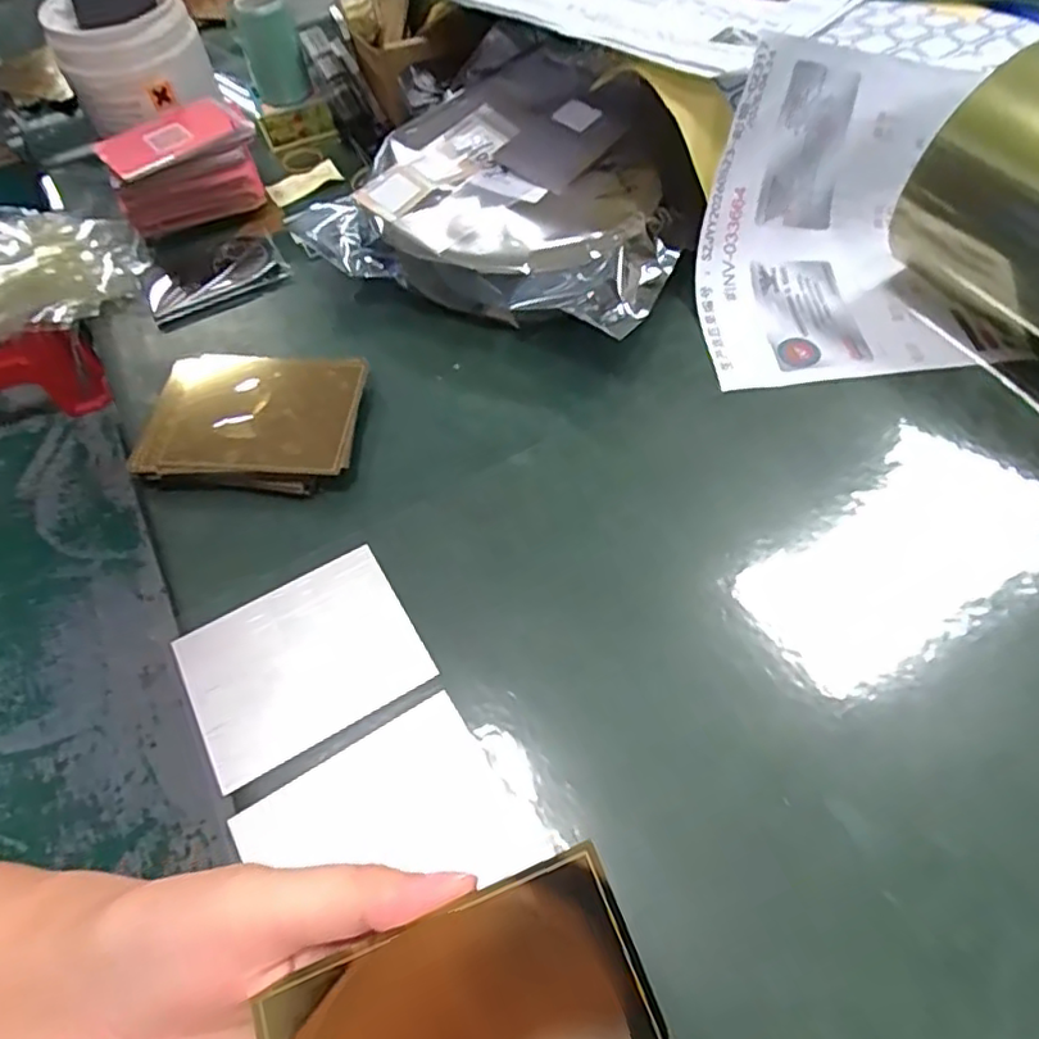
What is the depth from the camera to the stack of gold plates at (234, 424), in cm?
39.7
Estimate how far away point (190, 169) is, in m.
0.457
